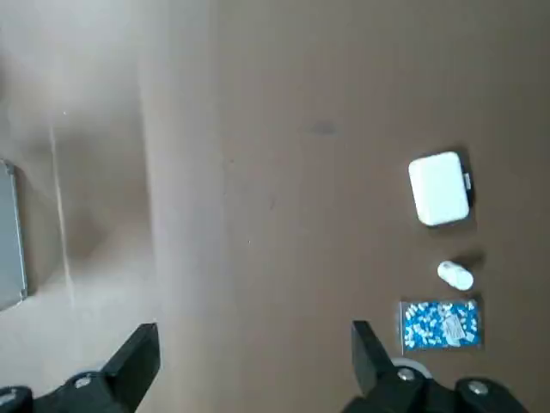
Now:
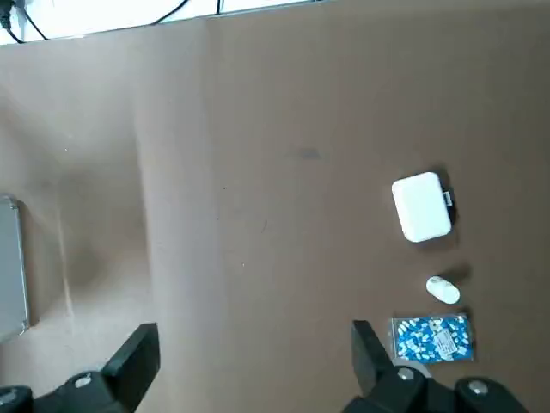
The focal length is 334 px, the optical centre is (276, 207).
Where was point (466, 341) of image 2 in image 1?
[474, 327]
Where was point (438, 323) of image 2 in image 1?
[447, 308]
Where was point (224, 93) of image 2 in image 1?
[236, 58]
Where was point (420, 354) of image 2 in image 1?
[427, 338]
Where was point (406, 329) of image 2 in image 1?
[414, 313]
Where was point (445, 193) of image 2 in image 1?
[465, 175]
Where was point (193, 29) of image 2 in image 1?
out of view
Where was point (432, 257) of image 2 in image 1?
[446, 241]
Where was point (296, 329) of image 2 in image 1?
[301, 309]
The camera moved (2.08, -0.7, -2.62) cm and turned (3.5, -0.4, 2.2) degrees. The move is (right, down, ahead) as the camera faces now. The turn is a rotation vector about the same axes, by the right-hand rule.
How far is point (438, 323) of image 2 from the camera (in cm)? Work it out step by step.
Match in image 1: (447, 308)
Lens distortion: small
Without the rotation = (447, 308) rotated by (-3.5, 0.4, -2.2) degrees = (458, 324)
Shift in x = 458 - 438 = 20 px
Pixels from centre = 458 - 276 = 182 px
Depth = (focal length * move right - pixels from centre * move ahead) / shift = (334 * 2.08 - 182 * (-2.62)) / 20 = (694.72 - (-476.84)) / 20 = 1171.56 / 20 = 58.6 cm
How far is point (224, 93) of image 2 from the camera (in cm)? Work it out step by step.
Match in image 1: (236, 58)
Lens distortion: small
Without the rotation = (236, 58) rotated by (-3.5, 0.4, -2.2) degrees = (234, 83)
Shift in x = 234 - 224 = 10 px
Pixels from centre = 234 - 276 = -42 px
Depth = (focal length * move right - pixels from centre * move ahead) / shift = (334 * 2.08 - (-42) * (-2.62)) / 10 = (694.72 - 110.04) / 10 = 584.68 / 10 = 58.5 cm
